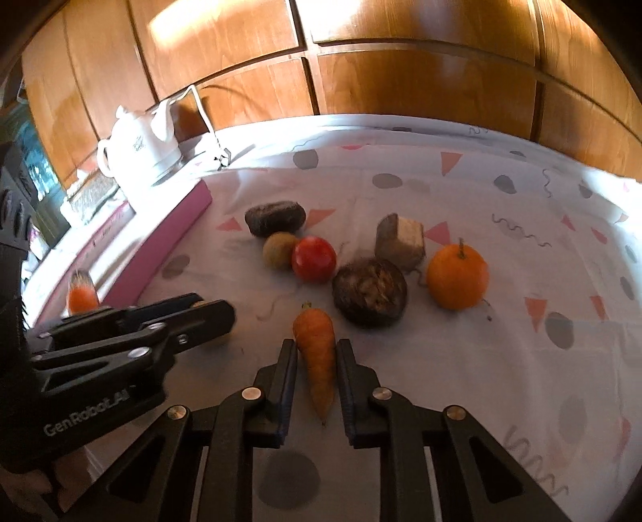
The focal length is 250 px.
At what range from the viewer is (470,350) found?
112 millimetres

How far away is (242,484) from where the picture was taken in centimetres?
4.4

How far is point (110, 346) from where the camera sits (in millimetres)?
65

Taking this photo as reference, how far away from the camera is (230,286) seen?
0.168 m

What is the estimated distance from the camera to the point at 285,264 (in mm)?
162

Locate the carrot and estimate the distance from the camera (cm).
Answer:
[317,353], 11.4 cm

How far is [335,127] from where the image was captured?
341 millimetres

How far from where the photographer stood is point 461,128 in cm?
27.5

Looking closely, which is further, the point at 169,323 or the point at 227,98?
the point at 227,98

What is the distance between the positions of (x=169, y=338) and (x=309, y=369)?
66 mm

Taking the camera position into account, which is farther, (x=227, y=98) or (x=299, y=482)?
(x=227, y=98)

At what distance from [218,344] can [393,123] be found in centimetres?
37.6

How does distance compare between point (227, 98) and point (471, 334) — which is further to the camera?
point (227, 98)

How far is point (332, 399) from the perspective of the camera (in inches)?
4.13

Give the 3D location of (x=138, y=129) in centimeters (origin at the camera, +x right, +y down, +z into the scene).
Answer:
(-32.0, -27.3, 29.7)

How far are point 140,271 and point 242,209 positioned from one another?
0.116 m

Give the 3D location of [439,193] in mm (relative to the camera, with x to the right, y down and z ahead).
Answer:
(118, -83, 205)

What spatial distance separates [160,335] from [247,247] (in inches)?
4.70
